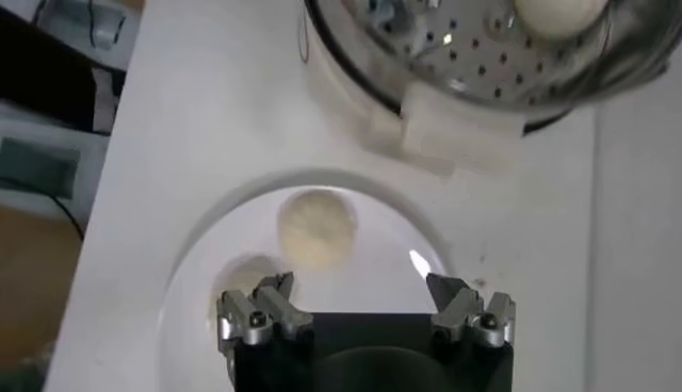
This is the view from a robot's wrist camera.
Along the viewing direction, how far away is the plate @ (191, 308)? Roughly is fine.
14 inches.
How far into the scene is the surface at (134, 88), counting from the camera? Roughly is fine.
15 inches.
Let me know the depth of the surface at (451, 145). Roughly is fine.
9 inches.
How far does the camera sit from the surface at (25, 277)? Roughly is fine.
37 inches.
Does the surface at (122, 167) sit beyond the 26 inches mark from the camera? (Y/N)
N.
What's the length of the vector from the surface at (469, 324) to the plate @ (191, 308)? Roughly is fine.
12 inches.
